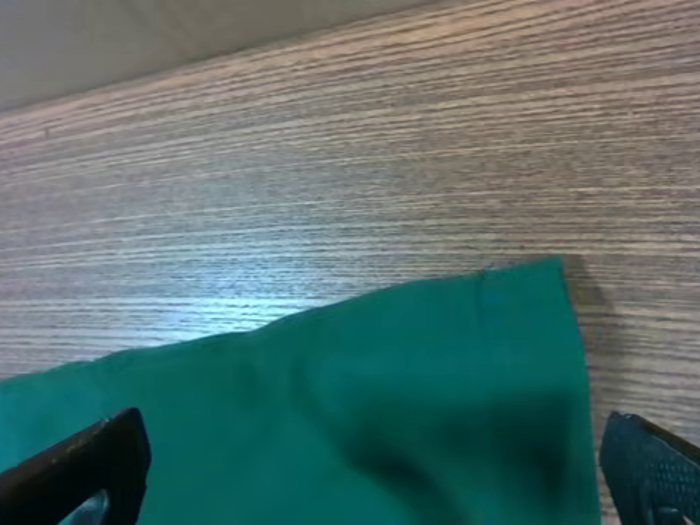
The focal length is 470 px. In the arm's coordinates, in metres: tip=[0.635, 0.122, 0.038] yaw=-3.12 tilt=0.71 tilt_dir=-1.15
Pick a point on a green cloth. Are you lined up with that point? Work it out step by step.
Green cloth: at (388, 410)
Spot straight below the gripper: (433, 414)
Gap right in the image ≈ -0.013 m
Gap up in the image ≈ 0.000 m
Image right, in the arm's axes = (cos(yaw), sin(yaw)) = (cos(-3.12), sin(-3.12)) = (-1.000, -0.022)
Image up, in the arm's axes = (-sin(yaw), cos(yaw)) = (0.022, -1.000)
Move = gap right × image right + gap up × image up = -0.013 × (-1.000, -0.022) + 0.000 × (0.022, -1.000) = (0.013, 0.000) m
New position = tip + move = (0.635, 0.122) + (0.013, 0.000) = (0.648, 0.122) m
Length of the move = √(0.013² + 0.000²) = 0.013 m
Lined up (within 0.02 m)? 0.013 < 0.02, so yes
